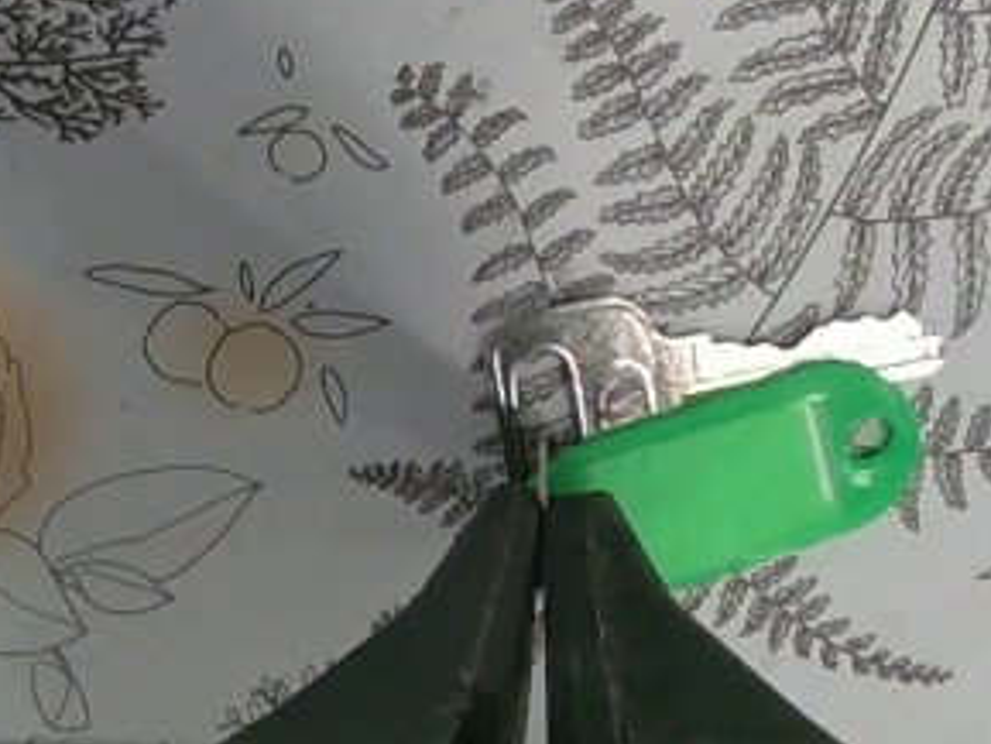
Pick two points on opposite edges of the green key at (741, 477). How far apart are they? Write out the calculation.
True span ≈ 2.1 cm
Edges: (712, 393), (769, 558)
Span in pixels = √((769 - 712)² + (558 - 393)²) = 175 px
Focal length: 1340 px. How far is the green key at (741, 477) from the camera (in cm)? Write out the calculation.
Depth = focal length × true span / span in pixels = 1340 × 2.1 / 175 = 16.1 cm
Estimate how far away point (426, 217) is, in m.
0.15
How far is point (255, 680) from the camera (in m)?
0.16
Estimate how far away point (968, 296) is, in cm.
15.6
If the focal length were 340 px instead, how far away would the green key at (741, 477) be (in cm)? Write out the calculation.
Depth = focal length × true span / span in pixels = 340 × 2.1 / 175 = 4.1 cm
